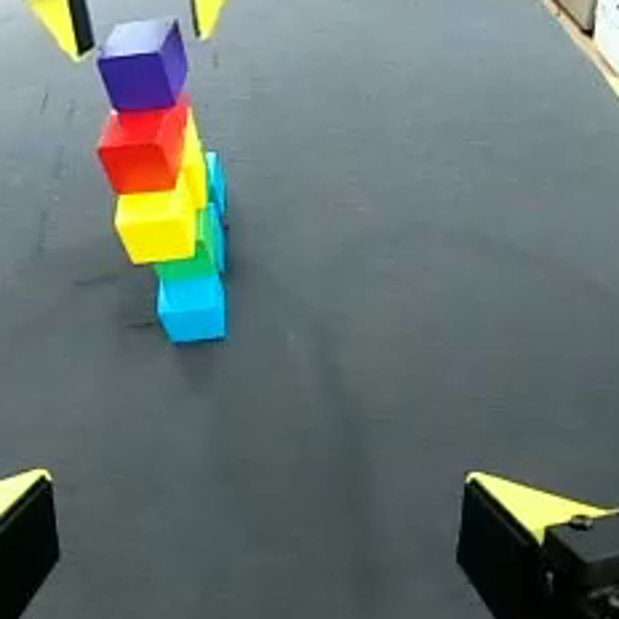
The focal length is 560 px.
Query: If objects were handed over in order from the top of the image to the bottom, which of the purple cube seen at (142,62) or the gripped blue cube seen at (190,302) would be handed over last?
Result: the gripped blue cube
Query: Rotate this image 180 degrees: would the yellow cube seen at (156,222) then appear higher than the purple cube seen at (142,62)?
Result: yes
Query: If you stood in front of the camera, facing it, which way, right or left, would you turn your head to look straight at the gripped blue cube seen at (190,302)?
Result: right
